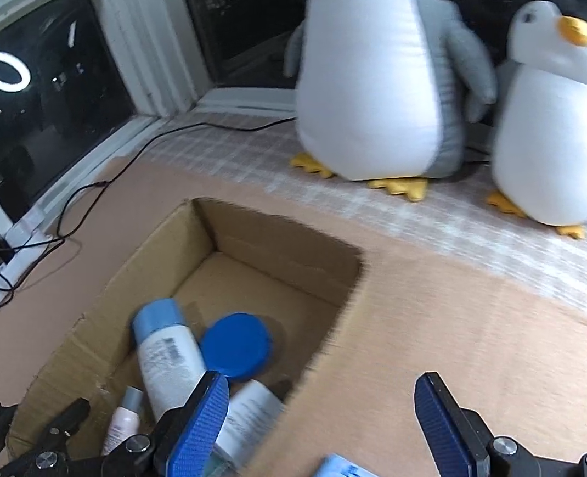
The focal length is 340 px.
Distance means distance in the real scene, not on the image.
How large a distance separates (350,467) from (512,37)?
0.346 metres

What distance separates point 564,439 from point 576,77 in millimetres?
261

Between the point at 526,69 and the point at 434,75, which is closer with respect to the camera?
the point at 526,69

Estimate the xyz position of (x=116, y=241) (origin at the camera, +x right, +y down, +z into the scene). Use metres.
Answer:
(-0.213, -0.003, 0.370)

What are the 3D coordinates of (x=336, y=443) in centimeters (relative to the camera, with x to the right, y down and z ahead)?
(2.5, 12.6, 18.1)

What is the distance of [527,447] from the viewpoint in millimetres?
145

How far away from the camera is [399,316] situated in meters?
0.233

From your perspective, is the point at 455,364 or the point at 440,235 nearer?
the point at 455,364

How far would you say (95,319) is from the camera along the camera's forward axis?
22.4 cm

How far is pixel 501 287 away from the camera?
22.9 centimetres

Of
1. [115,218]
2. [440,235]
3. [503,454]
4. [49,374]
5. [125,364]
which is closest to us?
[503,454]

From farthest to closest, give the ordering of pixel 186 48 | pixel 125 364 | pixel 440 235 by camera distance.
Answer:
pixel 186 48 > pixel 440 235 > pixel 125 364

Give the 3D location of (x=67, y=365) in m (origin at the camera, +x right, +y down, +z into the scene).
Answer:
(-0.178, 0.089, 0.206)

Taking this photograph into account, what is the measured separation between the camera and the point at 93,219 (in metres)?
0.419

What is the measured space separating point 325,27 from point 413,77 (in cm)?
8.9

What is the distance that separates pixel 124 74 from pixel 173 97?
0.112 meters

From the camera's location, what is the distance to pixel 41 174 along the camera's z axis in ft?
1.534

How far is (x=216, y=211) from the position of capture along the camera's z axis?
0.274 metres

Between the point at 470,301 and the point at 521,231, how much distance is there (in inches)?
4.09

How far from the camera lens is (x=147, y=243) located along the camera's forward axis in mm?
252

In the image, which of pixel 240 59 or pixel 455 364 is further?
pixel 240 59

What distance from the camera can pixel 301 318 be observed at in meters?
0.243

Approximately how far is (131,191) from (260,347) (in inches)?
13.19
